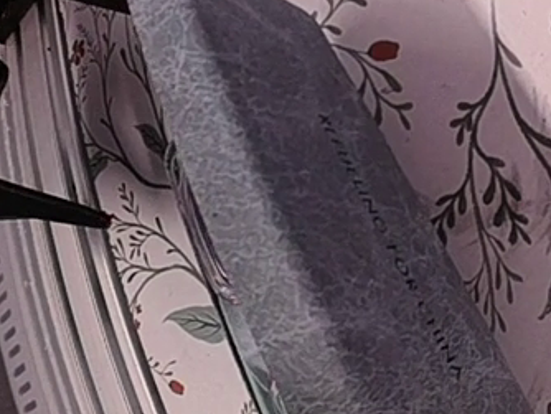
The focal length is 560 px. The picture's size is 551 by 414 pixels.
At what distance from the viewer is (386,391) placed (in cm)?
8.9

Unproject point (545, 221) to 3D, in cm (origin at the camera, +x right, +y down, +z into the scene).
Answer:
(7.5, 0.5, 14.5)

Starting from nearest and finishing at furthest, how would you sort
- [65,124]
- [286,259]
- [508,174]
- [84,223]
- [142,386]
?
[286,259]
[508,174]
[84,223]
[142,386]
[65,124]

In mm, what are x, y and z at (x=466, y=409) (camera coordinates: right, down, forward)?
(36, 41, 102)

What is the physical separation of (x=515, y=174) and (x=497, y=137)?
1.2cm

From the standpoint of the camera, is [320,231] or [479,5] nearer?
[320,231]

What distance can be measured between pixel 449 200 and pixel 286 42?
2.80 inches

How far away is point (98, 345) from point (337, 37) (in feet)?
0.587

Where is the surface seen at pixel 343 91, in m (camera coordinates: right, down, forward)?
(0.017, -0.029, 0.140)

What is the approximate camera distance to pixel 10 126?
323 millimetres

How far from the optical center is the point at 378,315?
98mm

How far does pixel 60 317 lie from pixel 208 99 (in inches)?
8.42

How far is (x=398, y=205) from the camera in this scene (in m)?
0.129

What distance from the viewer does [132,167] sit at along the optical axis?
0.249 metres

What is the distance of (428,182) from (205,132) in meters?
0.086

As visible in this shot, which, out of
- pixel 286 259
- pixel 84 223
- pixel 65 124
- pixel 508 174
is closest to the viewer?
pixel 286 259

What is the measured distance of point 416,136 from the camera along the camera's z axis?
0.171 m

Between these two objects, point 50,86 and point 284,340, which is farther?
point 50,86

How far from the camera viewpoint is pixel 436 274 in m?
0.124

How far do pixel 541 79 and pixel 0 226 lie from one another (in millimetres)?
304

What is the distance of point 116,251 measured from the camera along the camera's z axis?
25.3cm

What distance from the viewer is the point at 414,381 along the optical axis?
0.095m

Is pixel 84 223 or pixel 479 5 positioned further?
pixel 84 223
